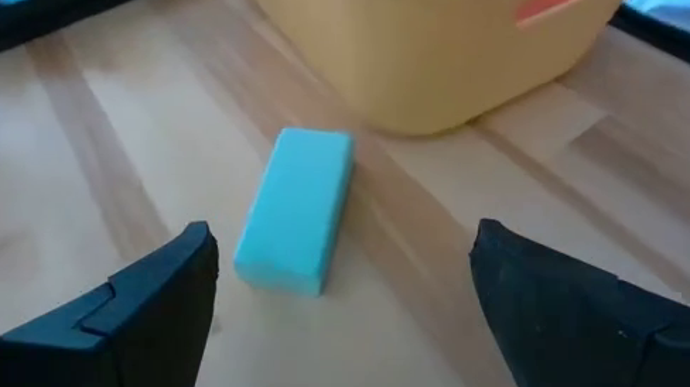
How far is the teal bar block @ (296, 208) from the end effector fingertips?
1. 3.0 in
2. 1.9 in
2.
